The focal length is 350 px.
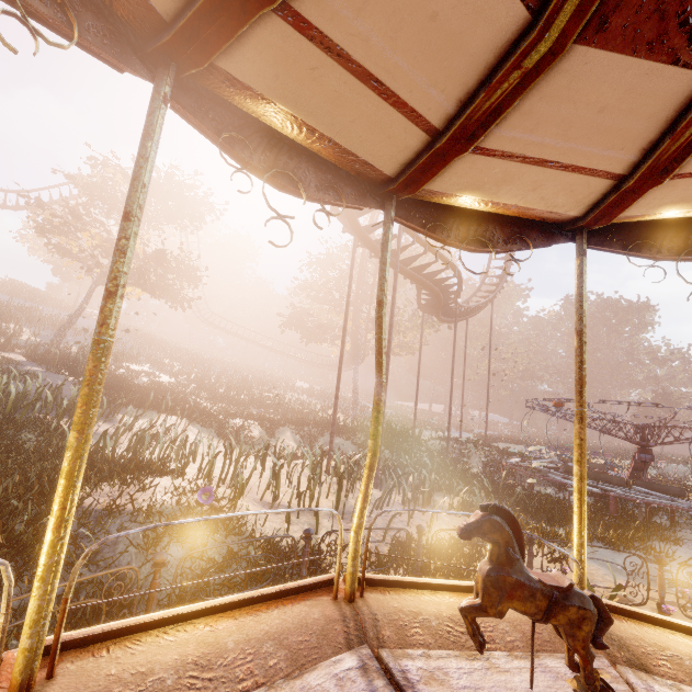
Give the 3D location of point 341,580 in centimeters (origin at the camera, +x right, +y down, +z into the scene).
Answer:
(-4, 200, 300)

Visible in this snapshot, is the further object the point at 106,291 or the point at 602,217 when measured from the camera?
the point at 602,217

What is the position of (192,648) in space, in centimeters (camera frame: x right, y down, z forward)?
(-88, 174, 202)

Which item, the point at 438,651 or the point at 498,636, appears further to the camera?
the point at 498,636

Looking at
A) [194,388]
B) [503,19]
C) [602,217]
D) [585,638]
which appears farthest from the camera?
[194,388]

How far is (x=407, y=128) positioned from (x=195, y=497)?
7.36 meters

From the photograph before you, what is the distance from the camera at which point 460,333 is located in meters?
74.0

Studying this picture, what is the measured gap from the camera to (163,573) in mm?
5473

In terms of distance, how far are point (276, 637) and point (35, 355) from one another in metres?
27.1

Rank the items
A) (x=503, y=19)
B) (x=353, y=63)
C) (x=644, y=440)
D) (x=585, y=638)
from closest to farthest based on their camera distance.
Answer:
(x=503, y=19) < (x=353, y=63) < (x=585, y=638) < (x=644, y=440)

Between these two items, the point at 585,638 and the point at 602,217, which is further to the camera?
the point at 602,217

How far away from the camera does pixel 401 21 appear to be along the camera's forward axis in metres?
1.74

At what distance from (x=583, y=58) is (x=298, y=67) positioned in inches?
61.3

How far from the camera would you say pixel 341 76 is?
2.07 m

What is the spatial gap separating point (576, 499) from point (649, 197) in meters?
2.56

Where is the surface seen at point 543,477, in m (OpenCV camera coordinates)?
(8.23, 5.48, 14.71)

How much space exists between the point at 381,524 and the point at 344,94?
8911 mm

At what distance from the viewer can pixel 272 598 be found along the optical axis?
8.46 ft

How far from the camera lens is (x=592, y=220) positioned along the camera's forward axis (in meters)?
3.16

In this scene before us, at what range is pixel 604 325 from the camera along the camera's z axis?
6510 cm

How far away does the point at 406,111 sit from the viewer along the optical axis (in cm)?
224

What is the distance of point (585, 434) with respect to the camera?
3.10 meters

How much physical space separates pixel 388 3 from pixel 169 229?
30.7 metres
